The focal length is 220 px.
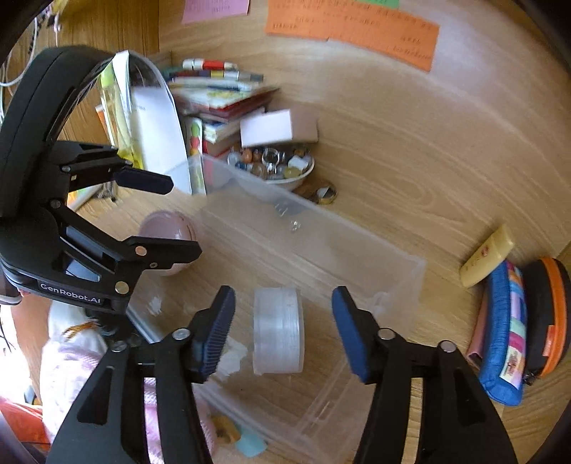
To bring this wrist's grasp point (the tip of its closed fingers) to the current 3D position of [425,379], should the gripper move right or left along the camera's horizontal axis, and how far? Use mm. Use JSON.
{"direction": "right", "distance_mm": 52}

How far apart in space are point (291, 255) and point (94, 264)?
19.1 centimetres

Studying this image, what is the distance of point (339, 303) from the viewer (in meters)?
0.100

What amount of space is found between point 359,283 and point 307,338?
75 millimetres

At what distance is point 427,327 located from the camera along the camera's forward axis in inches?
7.57

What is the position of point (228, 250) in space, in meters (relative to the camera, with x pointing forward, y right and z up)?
(0.238, -0.059, -0.015)

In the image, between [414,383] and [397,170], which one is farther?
[397,170]

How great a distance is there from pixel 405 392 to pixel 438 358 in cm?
2.2

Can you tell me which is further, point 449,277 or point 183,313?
point 449,277

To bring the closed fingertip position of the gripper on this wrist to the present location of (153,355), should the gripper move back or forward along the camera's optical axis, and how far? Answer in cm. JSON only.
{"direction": "back", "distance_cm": 6.5}

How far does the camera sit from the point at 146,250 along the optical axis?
107 millimetres

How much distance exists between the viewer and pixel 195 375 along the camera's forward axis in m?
0.060

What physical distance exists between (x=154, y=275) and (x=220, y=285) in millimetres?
77

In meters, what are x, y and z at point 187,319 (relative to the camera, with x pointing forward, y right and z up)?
(0.184, -0.089, -0.077)

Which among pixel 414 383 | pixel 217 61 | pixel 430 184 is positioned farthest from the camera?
pixel 217 61

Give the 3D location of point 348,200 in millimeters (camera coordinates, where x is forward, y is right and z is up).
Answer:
(306, 96, 53)

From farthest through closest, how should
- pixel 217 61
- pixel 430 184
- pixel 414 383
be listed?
pixel 217 61
pixel 430 184
pixel 414 383

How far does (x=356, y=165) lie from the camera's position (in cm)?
27.1

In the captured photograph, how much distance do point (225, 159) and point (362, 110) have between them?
182 mm

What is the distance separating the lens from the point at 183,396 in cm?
4.6

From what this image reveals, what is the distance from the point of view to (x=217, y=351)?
0.079 m

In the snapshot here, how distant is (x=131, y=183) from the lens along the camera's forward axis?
14.9 cm

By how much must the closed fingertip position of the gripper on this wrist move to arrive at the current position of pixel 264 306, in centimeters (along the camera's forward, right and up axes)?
(1.0, -1.3, -0.9)

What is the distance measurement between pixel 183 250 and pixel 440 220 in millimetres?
304

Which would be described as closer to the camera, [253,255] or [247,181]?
[247,181]

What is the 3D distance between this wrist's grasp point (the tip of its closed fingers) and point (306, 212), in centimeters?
8.7

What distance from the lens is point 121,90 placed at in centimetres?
17.2
